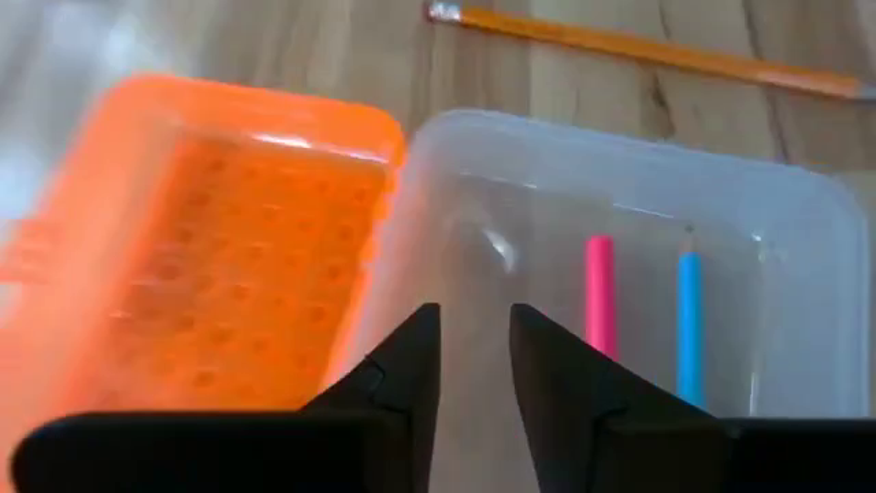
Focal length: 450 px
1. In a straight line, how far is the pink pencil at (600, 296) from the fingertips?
6.2 cm, roughly.
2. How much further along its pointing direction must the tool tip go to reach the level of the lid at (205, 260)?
About 7.5 cm.
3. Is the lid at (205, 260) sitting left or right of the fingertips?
Left, I think.
